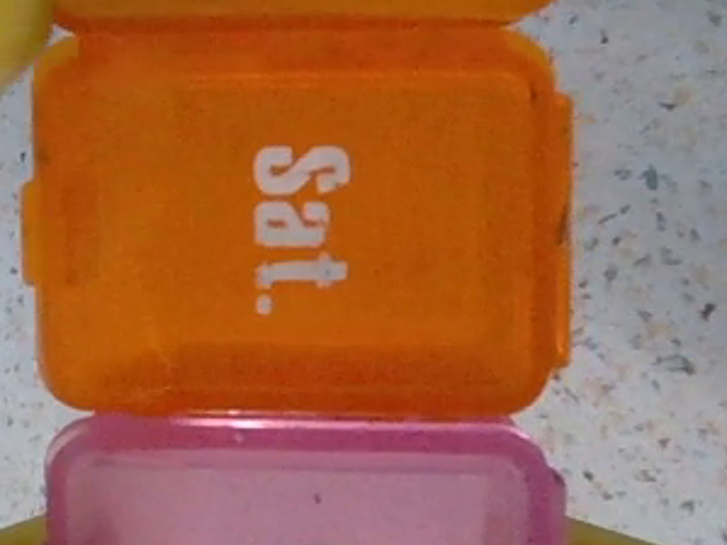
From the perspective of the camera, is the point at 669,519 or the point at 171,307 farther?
the point at 669,519

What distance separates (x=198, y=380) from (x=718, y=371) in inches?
5.75

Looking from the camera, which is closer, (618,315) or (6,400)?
(618,315)

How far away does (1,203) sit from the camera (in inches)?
11.19

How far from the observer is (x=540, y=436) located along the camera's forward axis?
20.4 cm

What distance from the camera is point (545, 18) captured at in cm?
21.9

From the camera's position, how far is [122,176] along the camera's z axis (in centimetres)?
6.9

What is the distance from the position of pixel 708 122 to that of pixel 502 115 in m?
0.15

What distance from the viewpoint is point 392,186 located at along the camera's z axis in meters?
0.07

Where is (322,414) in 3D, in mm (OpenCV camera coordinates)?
(-3, 10, 71)

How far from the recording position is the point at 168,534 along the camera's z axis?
0.236ft

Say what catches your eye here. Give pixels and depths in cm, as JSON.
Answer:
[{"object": "containers", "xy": [292, 237], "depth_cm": 6.9}]

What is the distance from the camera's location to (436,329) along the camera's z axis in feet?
0.23

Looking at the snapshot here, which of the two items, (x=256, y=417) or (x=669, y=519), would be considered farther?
(x=669, y=519)

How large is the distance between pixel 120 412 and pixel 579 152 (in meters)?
0.16

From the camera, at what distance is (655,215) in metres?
0.20

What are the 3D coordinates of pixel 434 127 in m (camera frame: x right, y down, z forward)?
(0.005, -0.010, 0.068)

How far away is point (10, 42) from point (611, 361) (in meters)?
0.16
